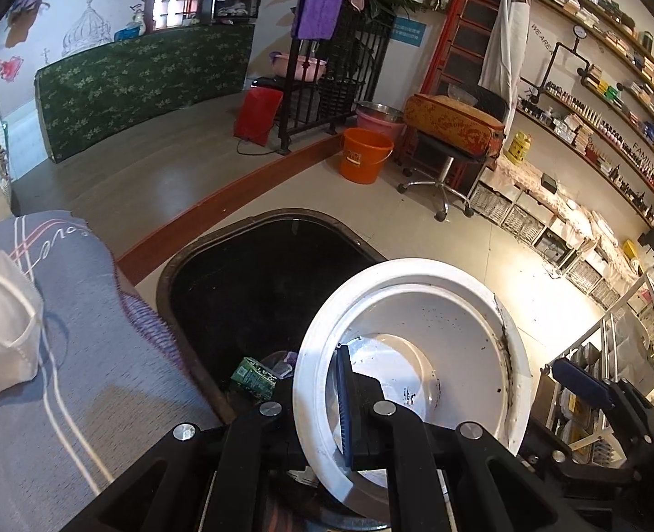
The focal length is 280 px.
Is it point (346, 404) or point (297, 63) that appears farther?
point (297, 63)

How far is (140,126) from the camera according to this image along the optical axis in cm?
154.3

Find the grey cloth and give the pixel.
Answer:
(99, 411)

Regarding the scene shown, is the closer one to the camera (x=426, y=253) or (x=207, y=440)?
(x=207, y=440)

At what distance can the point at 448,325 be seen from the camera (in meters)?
0.111

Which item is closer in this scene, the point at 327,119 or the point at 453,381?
the point at 453,381

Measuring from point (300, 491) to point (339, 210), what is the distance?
1318mm

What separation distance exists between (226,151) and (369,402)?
153.5 cm

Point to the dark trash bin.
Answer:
(254,269)

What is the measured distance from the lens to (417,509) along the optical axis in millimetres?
36

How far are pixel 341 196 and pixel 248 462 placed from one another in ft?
4.822

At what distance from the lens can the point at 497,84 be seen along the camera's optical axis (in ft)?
3.859

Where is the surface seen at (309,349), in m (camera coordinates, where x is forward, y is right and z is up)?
(0.086, -0.005, -0.026)

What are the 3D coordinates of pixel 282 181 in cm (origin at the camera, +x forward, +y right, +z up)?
(145.7, -24.2, 46.0)

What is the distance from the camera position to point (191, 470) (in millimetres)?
48

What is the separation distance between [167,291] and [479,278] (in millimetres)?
1353

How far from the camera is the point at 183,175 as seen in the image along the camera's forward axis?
115.4 cm

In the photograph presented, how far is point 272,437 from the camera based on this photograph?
6.6cm

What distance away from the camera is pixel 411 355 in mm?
125
